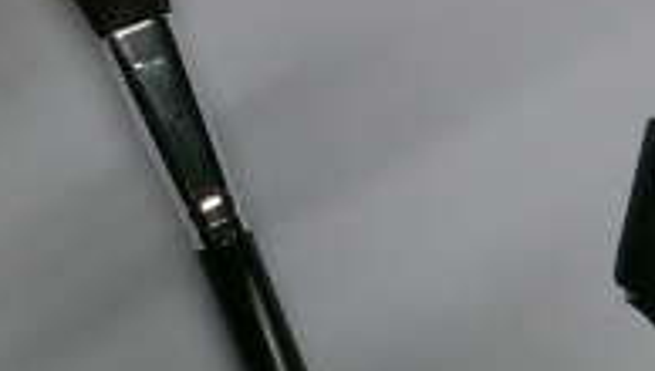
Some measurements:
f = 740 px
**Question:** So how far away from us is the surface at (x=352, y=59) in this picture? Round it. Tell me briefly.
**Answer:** 6 in, roughly.

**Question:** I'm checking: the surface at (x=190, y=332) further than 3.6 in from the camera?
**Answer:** Yes

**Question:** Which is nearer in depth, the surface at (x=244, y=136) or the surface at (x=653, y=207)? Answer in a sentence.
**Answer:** The surface at (x=653, y=207) is in front.

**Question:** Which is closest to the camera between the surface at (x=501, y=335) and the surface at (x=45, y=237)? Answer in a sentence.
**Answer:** The surface at (x=45, y=237) is closer to the camera.

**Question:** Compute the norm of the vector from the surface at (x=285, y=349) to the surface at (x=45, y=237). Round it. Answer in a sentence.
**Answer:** The distance is about 2 in.

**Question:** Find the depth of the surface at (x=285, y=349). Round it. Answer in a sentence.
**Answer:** It's 6 in away.

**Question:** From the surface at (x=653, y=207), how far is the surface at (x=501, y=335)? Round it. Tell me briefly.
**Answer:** 3 in

